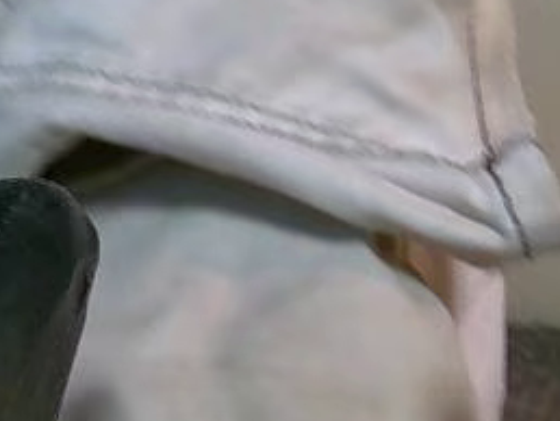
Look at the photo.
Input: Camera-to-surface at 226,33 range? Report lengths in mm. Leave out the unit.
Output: 208
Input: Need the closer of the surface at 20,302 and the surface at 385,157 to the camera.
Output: surface at 20,302
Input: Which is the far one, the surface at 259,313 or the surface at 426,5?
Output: surface at 426,5
